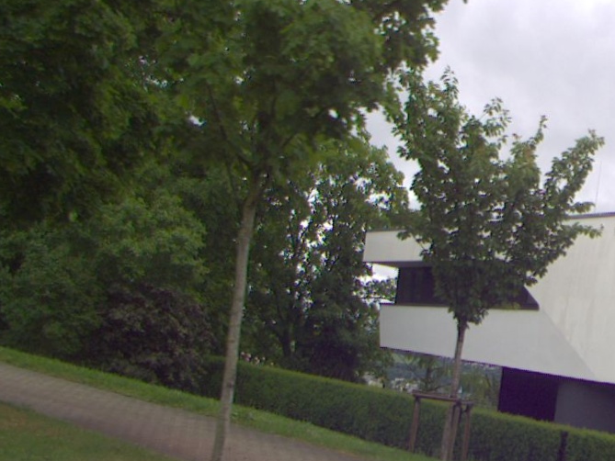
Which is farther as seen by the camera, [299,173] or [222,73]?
[299,173]

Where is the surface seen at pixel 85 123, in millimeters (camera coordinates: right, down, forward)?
(-2285, -1069, 10942)

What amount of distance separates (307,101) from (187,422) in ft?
25.2

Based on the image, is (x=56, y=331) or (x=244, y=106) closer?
(x=244, y=106)

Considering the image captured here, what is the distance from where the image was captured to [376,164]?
1591 inches

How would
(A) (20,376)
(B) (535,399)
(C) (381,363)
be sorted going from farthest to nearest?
1. (C) (381,363)
2. (B) (535,399)
3. (A) (20,376)

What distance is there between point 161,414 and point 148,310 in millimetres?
14346

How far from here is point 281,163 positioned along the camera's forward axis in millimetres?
7431

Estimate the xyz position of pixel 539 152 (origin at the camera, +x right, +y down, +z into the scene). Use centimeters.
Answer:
(387, -131, 1520)

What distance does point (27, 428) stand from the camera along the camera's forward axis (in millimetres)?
10410

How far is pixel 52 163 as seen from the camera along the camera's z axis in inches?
417

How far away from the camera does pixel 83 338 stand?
92.8 ft

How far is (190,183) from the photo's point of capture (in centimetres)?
3419

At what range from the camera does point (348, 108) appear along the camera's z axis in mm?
7073

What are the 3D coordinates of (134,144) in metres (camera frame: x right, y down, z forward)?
(-2.16, -1.04, 13.07)

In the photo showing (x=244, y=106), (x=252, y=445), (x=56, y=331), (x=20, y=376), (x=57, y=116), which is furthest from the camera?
(x=56, y=331)

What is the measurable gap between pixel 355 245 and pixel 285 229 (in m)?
3.69

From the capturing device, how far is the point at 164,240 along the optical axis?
29.0m

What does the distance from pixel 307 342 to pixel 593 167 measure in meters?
28.4

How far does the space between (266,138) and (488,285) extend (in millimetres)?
7569

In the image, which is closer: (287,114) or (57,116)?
(287,114)

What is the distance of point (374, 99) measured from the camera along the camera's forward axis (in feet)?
21.8

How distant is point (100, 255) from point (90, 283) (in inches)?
33.0
